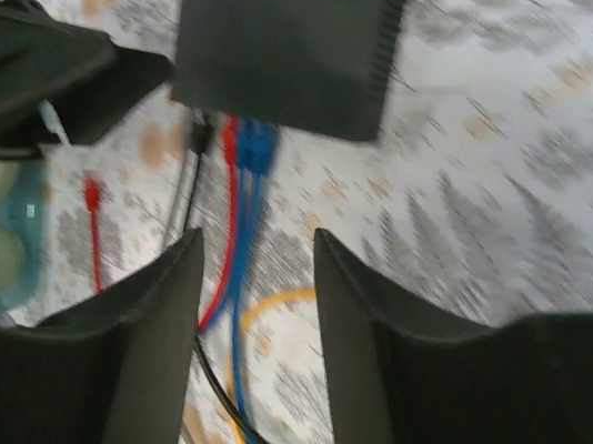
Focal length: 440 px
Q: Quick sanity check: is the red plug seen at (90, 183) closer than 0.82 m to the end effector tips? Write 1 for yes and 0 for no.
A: 1
